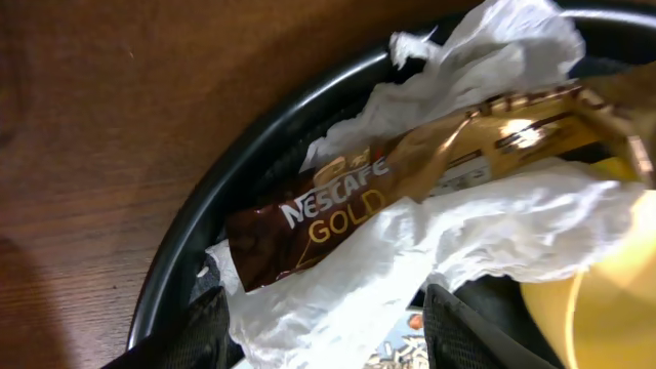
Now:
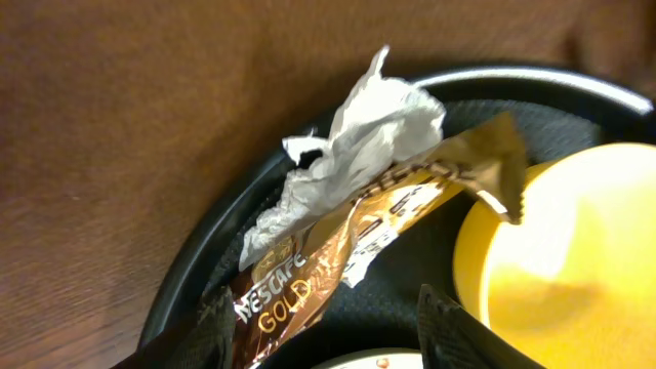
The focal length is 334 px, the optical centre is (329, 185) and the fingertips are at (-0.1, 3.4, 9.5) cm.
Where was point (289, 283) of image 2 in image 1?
[361, 191]
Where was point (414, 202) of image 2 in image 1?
[526, 142]
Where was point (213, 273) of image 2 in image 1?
[261, 180]
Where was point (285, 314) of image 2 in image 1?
[345, 226]
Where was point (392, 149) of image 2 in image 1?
[520, 68]
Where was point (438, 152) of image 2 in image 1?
[586, 82]
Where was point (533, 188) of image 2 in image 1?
out of view
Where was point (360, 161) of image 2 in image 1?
[472, 78]
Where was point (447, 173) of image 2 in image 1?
[598, 105]
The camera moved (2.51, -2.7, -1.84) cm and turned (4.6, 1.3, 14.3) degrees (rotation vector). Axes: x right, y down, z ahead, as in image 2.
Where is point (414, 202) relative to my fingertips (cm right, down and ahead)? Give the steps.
In image 1: (526, 142)
Lens distortion: small
Without the rotation = (526, 142) rotated by (-4.6, -1.3, -14.3) degrees = (501, 124)
Parallax in x = 501 - 414 = 87 px
Pixels from centre = 501 - 329 = 172 px
Depth = (focal length × move right - pixels from centre × move ahead) / parallax = (334 × 2.51 - 172 × (-1.84)) / 87 = (838.34 - (-316.48)) / 87 = 1154.82 / 87 = 13.3 cm
Right of the camera = (x - centre x) × depth / focal length = (414 - 329) × 13.3 / 334 = 3.4 cm
Down from the camera = (y - centre y) × depth / focal length = (202 - 185) × 13.3 / 334 = 0.7 cm
Offset = (right, down, depth) - fingertips = (3.4, 0.7, 13.3) - (-0.1, 3.4, 9.5) = (3.5, -2.7, 3.8) cm
Between the fingers? no
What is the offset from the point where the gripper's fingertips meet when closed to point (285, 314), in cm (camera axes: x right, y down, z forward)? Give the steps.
In image 1: (345, 226)
Lens distortion: small
Without the rotation = (345, 226) rotated by (-4.6, -1.3, -14.3) degrees = (351, 249)
Parallax in x = 351 - 285 = 66 px
Pixels from centre = 351 - 329 = 22 px
Depth = (focal length × move right - pixels from centre × move ahead) / parallax = (334 × 2.51 - 22 × (-1.84)) / 66 = (838.34 - (-40.48)) / 66 = 878.82 / 66 = 13.3 cm
Right of the camera = (x - centre x) × depth / focal length = (285 - 329) × 13.3 / 334 = -1.8 cm
Down from the camera = (y - centre y) × depth / focal length = (314 - 185) × 13.3 / 334 = 5.1 cm
Offset = (right, down, depth) - fingertips = (-1.8, 5.1, 13.3) - (-0.1, 3.4, 9.5) = (-1.7, 1.7, 3.8) cm
Between the fingers? no
